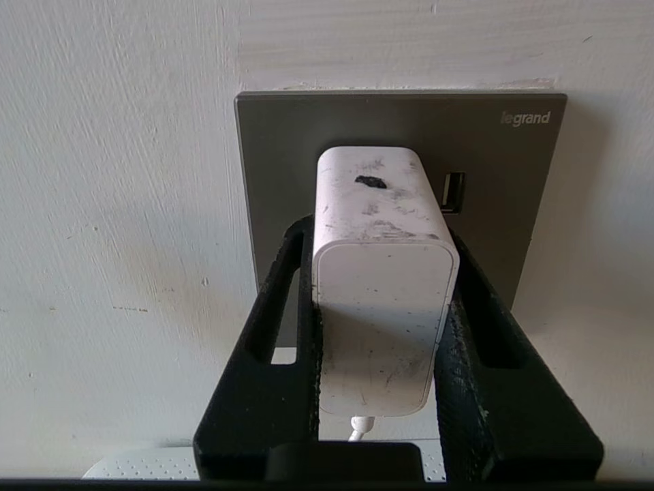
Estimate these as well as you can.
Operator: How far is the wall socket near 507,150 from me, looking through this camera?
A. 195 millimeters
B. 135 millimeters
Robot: B. 135 millimeters
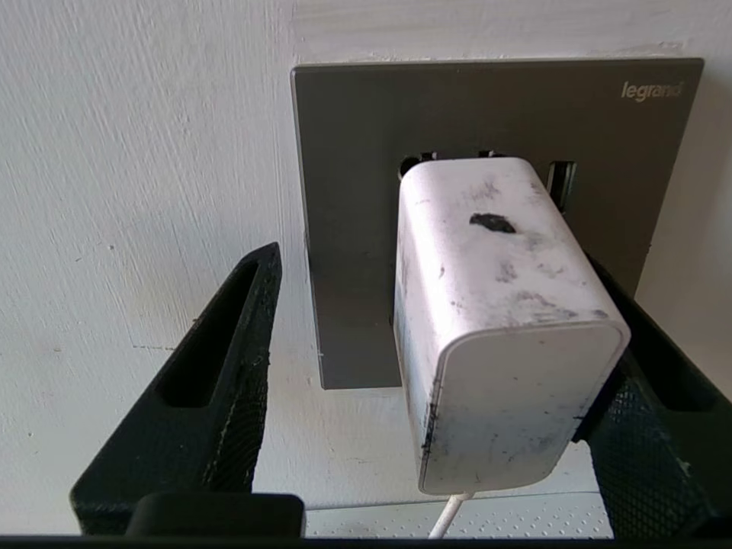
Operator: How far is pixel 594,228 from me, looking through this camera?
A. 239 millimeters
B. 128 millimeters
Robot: B. 128 millimeters
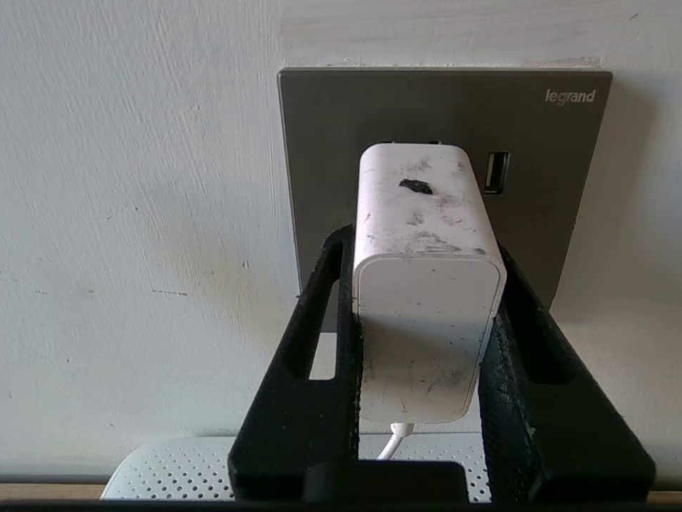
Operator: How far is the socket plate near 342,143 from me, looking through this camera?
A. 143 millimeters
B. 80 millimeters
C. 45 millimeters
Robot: A. 143 millimeters
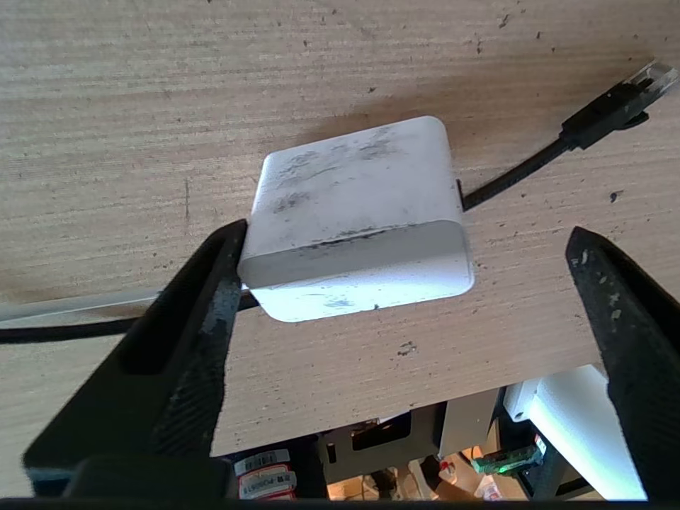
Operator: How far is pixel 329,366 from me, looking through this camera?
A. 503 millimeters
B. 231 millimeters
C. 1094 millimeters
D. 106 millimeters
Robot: B. 231 millimeters
